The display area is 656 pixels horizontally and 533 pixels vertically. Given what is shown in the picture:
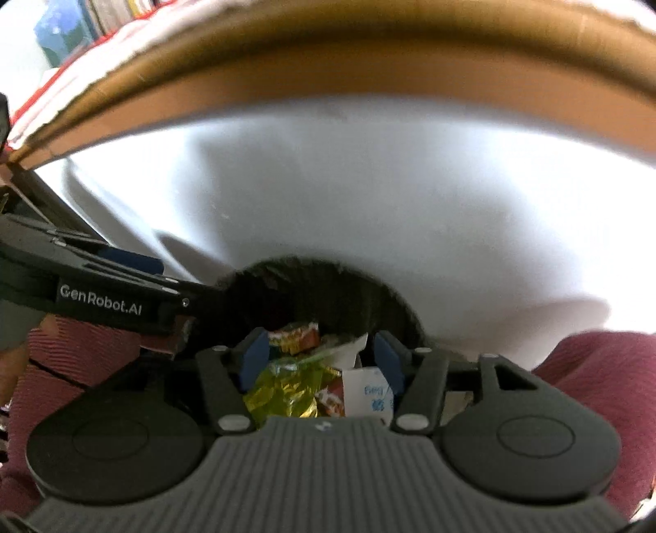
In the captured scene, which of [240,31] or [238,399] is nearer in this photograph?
[238,399]

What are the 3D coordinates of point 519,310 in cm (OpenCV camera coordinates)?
(19.5, 4.8, 26.1)

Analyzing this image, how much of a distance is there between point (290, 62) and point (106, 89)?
150mm

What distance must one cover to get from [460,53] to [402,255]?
0.19 metres

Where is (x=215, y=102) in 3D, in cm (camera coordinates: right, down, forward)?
(-6.7, -9.9, 16.1)

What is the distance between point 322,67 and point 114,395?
0.14 m

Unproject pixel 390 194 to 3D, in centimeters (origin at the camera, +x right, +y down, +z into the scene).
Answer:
(4.6, -4.8, 20.8)

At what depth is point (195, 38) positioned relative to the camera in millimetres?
108

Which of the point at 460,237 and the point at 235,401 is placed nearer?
the point at 235,401

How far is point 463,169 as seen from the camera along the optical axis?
167 millimetres

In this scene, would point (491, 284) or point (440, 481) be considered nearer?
point (440, 481)

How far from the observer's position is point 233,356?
0.324 ft

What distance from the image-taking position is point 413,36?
0.281 feet

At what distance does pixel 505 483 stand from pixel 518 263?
0.718 ft

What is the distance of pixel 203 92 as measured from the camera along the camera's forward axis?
15.2 cm

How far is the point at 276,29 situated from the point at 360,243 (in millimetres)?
196

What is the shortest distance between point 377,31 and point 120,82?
17.0 cm

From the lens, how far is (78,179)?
0.39m

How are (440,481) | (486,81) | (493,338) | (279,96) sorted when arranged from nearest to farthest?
(440,481) < (486,81) < (279,96) < (493,338)

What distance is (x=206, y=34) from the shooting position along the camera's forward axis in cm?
10.5

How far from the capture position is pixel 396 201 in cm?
21.2

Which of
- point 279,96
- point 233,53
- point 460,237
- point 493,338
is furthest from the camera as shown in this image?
point 493,338

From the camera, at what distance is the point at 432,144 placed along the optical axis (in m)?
0.16
